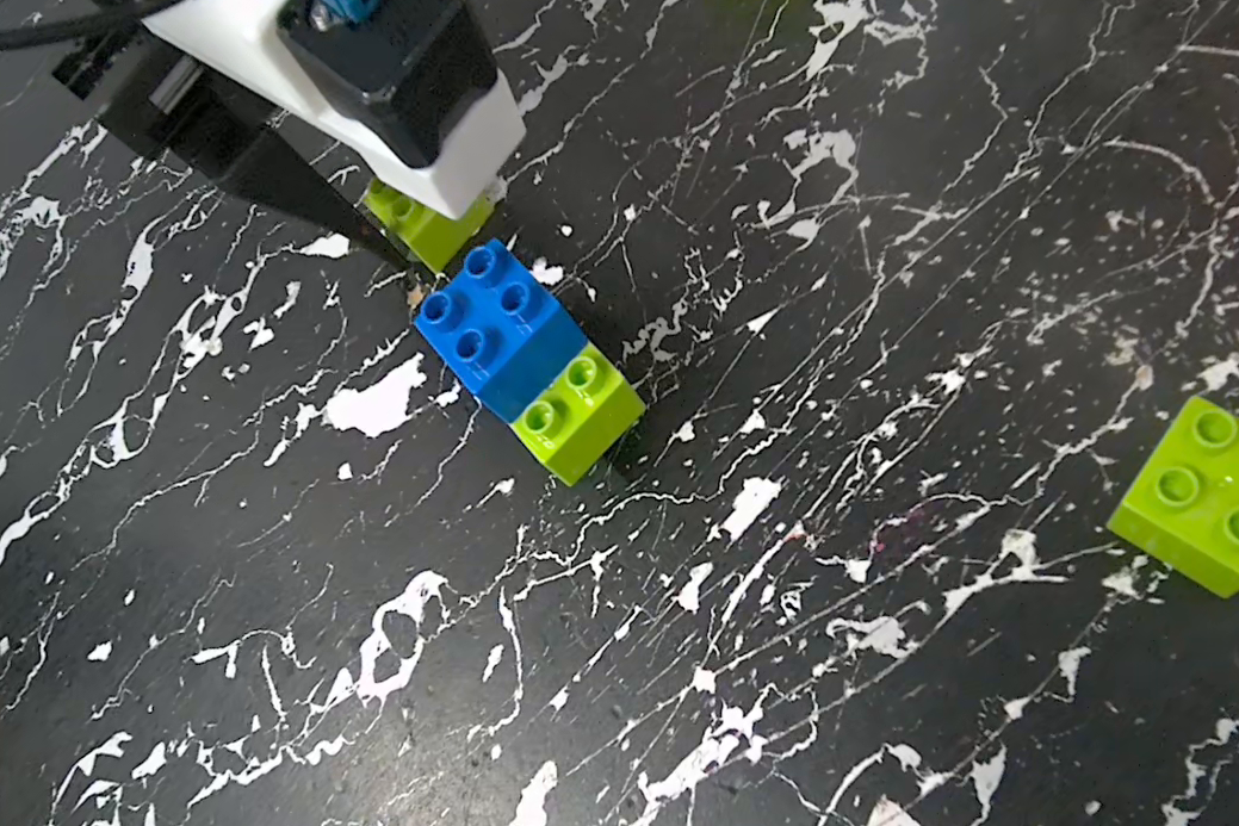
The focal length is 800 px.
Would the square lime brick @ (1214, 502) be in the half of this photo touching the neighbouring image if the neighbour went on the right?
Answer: yes
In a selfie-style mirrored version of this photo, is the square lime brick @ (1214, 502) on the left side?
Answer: yes
